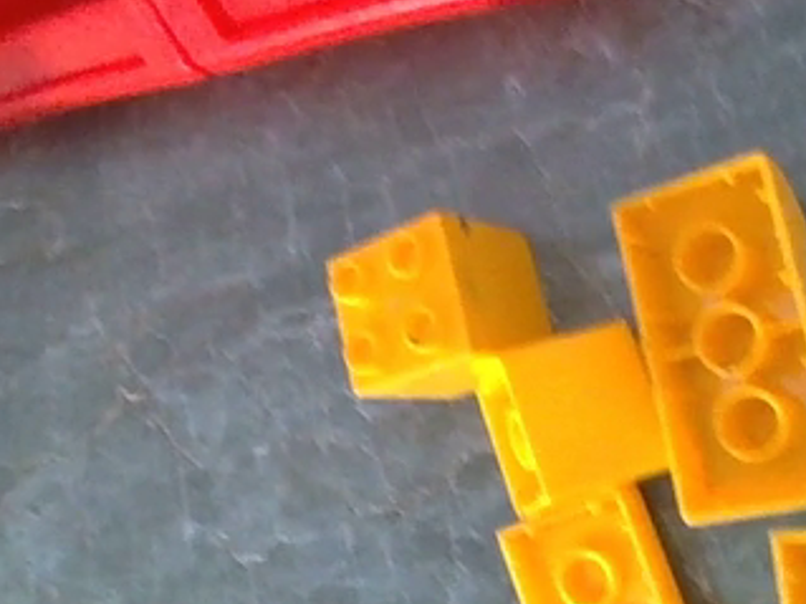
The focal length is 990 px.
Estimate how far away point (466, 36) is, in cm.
25.2
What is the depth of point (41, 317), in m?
0.36
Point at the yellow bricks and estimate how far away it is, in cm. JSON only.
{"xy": [739, 337], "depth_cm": 18.6}
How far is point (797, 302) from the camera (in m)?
0.18
